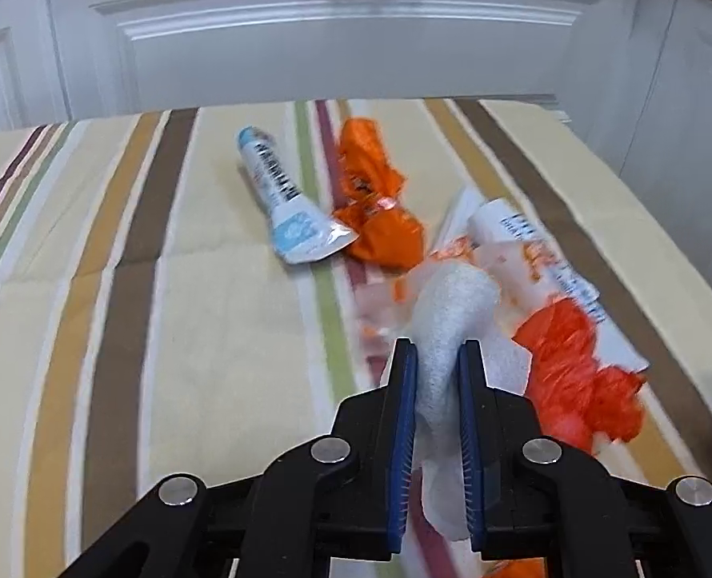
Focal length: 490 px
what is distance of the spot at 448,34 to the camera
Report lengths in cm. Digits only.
55.0
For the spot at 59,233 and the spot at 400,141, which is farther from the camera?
spot at 400,141
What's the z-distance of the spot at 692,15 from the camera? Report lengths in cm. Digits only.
48.1
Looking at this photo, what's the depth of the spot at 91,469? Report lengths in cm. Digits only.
19.6
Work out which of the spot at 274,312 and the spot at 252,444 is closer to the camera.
spot at 252,444
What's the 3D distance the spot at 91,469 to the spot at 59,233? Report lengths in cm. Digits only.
18.8
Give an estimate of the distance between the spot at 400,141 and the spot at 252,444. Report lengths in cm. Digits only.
28.3
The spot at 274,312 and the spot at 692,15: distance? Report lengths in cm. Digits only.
66.2
